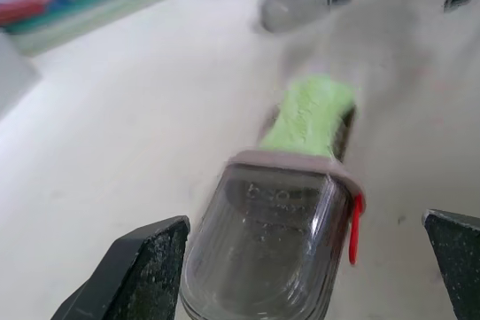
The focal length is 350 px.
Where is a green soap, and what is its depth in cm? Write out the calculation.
Pixel: (315, 103)
Opposite edges: (280, 106), (336, 130)
Span in pixels = sqrt((336 - 280)^2 + (130 - 106)^2) = 61 px
Physical span ≈ 3.7 cm
Depth = focal length * physical span / span in pixels = 350 * 3.7 / 61 = 21.2 cm
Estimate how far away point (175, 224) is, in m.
0.092
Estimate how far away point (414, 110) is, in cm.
21.8
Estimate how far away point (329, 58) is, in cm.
27.0
